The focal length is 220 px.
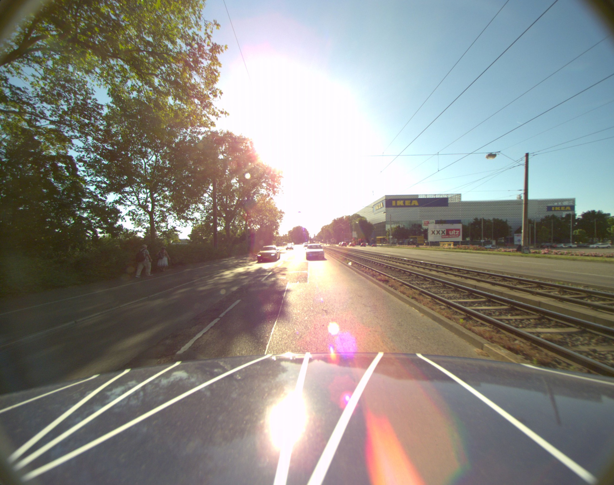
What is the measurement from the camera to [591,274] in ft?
34.8

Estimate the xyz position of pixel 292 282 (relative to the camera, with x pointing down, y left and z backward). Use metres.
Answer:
(1.60, 0.66, -9.12)

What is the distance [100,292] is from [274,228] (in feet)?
196

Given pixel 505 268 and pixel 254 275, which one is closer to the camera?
pixel 254 275

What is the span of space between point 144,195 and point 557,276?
25945mm

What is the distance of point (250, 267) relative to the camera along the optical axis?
1619 centimetres

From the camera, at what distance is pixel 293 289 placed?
7.82m

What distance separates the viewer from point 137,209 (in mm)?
15185

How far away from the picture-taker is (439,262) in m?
15.6

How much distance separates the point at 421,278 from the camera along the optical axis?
9.59 meters

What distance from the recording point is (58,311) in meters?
5.85

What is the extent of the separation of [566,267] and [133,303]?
22.1 metres

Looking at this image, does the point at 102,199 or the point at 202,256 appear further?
the point at 202,256

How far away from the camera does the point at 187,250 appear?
17552mm

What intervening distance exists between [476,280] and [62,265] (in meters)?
16.7

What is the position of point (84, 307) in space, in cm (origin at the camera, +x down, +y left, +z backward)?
(179, 636, -613)

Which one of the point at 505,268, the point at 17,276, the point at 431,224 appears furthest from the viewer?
the point at 431,224

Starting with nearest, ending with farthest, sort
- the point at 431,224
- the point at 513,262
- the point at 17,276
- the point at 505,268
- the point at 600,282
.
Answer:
1. the point at 17,276
2. the point at 600,282
3. the point at 505,268
4. the point at 513,262
5. the point at 431,224

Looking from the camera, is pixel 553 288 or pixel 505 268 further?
pixel 505 268

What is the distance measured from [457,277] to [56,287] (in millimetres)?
15822

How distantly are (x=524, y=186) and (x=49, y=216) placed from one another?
3892cm

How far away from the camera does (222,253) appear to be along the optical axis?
79.0ft

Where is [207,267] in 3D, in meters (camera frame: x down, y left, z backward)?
(1.66, 7.38, -15.72)
